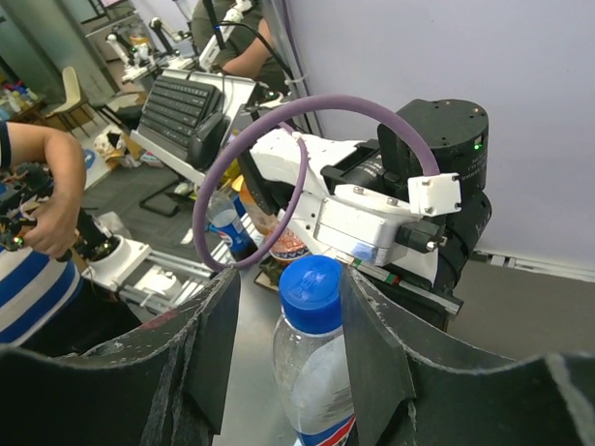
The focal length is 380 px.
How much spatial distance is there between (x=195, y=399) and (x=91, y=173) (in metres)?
4.169

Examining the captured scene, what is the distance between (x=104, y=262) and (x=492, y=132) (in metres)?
0.931

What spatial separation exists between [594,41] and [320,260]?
1.714ft

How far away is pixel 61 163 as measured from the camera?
2.845ft

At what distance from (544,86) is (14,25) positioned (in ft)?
17.727

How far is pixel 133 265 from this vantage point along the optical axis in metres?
1.007

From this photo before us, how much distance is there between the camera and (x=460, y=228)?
264 millimetres

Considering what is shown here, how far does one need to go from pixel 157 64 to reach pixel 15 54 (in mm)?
2601

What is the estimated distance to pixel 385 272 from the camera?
0.226m

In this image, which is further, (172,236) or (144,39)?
(144,39)

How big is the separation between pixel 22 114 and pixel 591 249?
4536 millimetres

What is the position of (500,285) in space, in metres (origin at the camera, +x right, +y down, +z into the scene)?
(0.358, 0.111, 0.661)

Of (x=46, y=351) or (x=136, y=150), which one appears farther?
(x=136, y=150)

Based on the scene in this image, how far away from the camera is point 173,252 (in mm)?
2325

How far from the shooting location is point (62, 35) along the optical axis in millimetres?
4321

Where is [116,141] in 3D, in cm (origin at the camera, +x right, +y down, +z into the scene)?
(-166.8, -75.0, 348.8)

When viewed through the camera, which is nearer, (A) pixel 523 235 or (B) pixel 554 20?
(B) pixel 554 20

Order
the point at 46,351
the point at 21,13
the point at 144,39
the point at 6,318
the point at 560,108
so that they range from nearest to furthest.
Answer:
1. the point at 560,108
2. the point at 6,318
3. the point at 46,351
4. the point at 144,39
5. the point at 21,13

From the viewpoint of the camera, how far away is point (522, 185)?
2.114 feet

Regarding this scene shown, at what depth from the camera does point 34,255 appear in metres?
0.849

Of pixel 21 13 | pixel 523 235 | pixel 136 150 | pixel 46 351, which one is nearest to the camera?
pixel 523 235

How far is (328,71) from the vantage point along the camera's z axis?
2.279 feet

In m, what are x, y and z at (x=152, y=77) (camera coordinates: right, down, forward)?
(-1.182, -1.183, 3.080)
